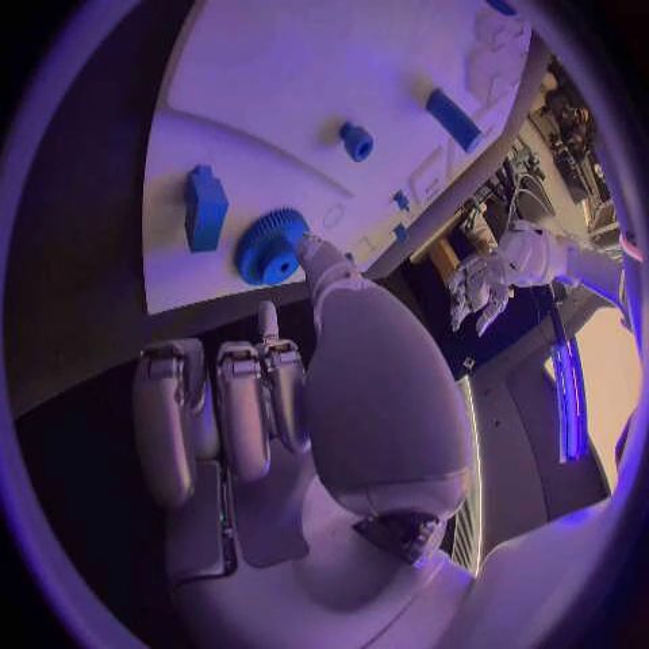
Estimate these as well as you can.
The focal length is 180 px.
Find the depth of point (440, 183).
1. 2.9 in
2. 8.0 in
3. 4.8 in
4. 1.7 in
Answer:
2
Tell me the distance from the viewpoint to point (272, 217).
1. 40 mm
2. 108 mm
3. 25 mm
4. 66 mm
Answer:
2
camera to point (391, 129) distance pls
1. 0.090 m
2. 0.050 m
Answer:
1
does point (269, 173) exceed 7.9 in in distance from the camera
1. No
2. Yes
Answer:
1
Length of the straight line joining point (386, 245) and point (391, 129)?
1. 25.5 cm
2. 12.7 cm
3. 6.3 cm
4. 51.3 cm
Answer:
1
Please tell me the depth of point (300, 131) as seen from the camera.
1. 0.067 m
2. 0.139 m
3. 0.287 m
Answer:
1
